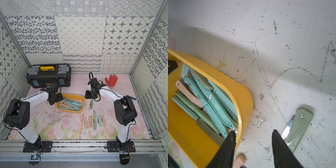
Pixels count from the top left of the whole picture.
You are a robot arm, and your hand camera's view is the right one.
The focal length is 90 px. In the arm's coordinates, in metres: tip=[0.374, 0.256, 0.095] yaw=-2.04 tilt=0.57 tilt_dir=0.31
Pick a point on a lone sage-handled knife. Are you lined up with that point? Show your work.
Lone sage-handled knife: pixel (299, 127)
Going straight down, the gripper lands at: (271, 110)
Error right in the image ≈ 0.046 m
Error up in the image ≈ -0.015 m
Image right, in the arm's axes = (cos(yaw), sin(yaw)) = (cos(-2.04), sin(-2.04)) = (-0.452, -0.892)
Image up, in the arm's axes = (-sin(yaw), cos(yaw)) = (0.892, -0.452)
Move = error right * image right + error up * image up = 0.046 * (-0.452, -0.892) + (-0.015) * (0.892, -0.452) = (-0.034, -0.034) m
New position = tip + move = (0.374, 0.256) + (-0.034, -0.034) = (0.340, 0.222) m
Distance to move = sqrt((-0.034)^2 + (-0.034)^2) = 0.048 m
Lined up (within 0.02 m)? 0.048 >= 0.02, so no
